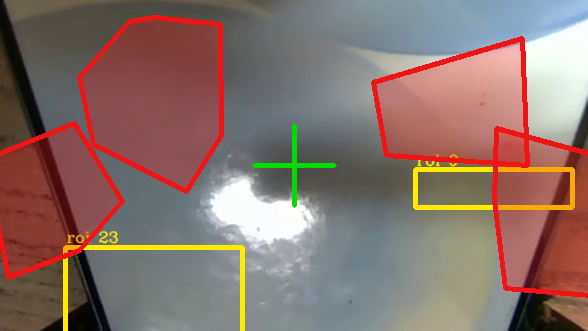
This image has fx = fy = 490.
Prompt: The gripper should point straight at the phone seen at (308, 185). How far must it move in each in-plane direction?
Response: Adjust 3 mm to the right and 34 mm up.

